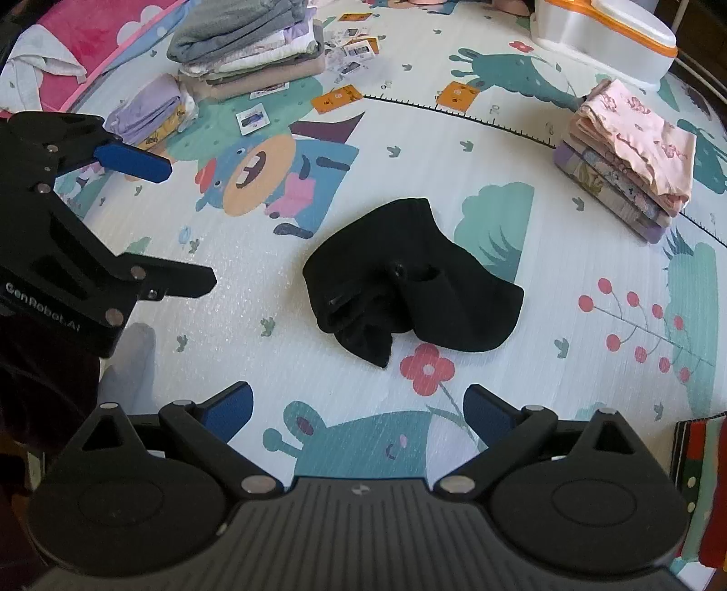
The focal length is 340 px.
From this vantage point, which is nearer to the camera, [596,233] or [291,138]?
[596,233]

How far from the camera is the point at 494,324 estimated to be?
0.371 m

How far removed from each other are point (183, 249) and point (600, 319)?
617 mm

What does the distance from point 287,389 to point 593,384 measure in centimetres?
38.3

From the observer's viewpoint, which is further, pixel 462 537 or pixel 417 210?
pixel 417 210

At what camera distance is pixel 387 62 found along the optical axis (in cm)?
56.4

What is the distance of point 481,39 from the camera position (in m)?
0.569

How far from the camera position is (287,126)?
0.532m

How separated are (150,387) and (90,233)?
0.403 meters

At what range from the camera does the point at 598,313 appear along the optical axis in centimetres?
36.5

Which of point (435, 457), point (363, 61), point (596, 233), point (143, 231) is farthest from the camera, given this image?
point (363, 61)

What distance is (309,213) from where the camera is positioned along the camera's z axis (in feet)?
1.521

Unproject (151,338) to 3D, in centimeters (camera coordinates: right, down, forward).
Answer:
(-31.7, 4.8, 43.8)

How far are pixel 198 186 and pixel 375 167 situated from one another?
312mm

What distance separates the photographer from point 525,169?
0.443 meters

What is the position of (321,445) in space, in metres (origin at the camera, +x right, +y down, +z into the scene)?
(-0.046, 0.161, 0.366)

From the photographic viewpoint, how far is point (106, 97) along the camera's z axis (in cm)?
56.9

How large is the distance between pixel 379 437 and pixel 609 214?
0.466 meters

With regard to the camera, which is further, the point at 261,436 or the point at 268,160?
the point at 268,160

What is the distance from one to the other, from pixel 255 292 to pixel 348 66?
1.681 feet

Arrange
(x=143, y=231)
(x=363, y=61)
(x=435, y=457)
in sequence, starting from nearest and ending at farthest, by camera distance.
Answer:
(x=435, y=457), (x=143, y=231), (x=363, y=61)

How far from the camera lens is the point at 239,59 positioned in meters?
0.488

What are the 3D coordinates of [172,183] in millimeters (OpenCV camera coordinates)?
(-355, -232, 534)
